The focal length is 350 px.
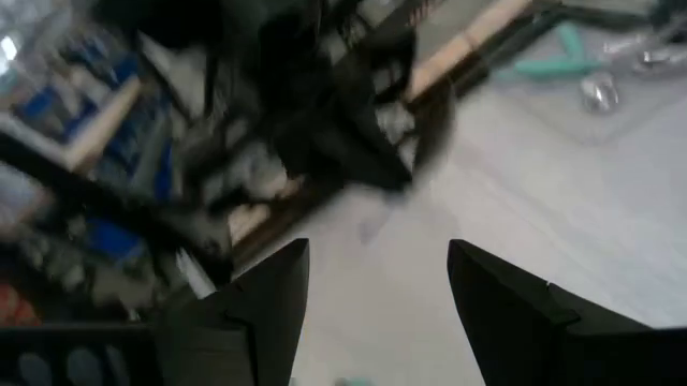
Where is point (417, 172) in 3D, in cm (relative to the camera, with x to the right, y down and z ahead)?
(10.8, -3.6, 53.9)

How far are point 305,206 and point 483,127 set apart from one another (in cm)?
32.5

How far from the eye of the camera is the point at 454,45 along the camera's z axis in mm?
656

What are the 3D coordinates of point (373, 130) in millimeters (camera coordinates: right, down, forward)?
(15, -38, 205)

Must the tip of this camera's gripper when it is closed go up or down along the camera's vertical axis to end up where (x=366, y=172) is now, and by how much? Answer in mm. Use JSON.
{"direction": "up", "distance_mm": 33}

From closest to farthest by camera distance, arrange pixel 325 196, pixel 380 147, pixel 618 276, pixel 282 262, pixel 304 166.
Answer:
pixel 282 262 → pixel 380 147 → pixel 304 166 → pixel 618 276 → pixel 325 196

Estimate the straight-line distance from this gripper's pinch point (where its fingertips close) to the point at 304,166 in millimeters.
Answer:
133

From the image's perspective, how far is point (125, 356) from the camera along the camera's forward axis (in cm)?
3.4

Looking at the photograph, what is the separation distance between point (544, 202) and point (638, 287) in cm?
12.2

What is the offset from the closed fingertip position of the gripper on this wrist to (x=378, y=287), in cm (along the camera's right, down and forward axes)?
(3.0, 10.2, 34.3)

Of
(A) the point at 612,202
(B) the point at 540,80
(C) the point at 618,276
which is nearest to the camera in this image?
(C) the point at 618,276

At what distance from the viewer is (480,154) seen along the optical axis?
48.8cm

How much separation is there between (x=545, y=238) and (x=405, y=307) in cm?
17.4

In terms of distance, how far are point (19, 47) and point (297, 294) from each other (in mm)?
3162

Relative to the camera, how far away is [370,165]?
0.207m

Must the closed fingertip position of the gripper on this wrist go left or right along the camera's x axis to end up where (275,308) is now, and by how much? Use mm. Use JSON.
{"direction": "left", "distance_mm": 25}

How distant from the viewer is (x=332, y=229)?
572 millimetres

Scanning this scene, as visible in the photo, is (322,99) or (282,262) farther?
(322,99)

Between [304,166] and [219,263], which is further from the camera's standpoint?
[219,263]

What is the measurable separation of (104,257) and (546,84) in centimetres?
266.6

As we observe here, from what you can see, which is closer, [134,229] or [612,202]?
[612,202]

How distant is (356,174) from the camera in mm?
214

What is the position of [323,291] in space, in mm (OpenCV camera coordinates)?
(-34, 139, 503)

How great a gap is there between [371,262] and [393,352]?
128 mm

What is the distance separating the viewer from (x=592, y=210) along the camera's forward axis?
14.10 inches

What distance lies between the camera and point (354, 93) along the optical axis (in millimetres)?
213

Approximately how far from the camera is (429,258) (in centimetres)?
43.5
